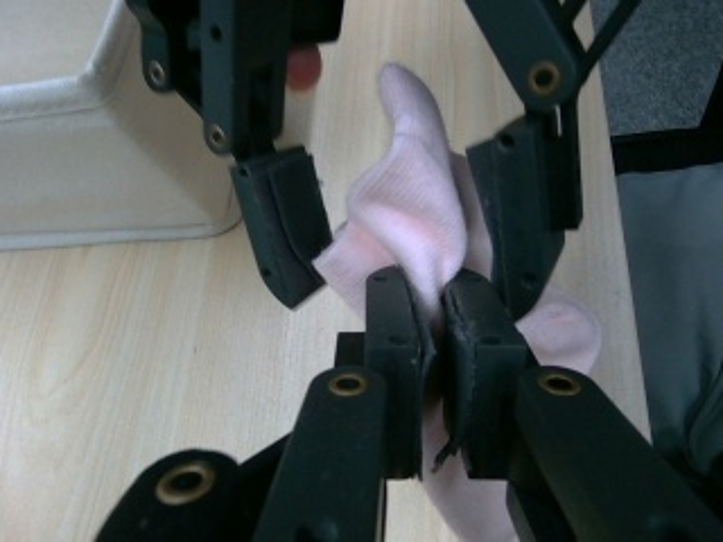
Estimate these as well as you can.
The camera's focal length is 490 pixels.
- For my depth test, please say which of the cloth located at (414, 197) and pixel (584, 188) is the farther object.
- Pixel (584, 188).
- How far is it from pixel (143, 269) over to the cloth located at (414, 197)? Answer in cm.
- 19.0 centimetres.
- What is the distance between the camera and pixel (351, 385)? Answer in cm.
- 7.2 centimetres.
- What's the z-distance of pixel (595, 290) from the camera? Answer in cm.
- 20.2 centimetres.
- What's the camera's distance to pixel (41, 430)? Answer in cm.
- 22.5 centimetres.
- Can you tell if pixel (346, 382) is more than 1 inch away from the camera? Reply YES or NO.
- YES.
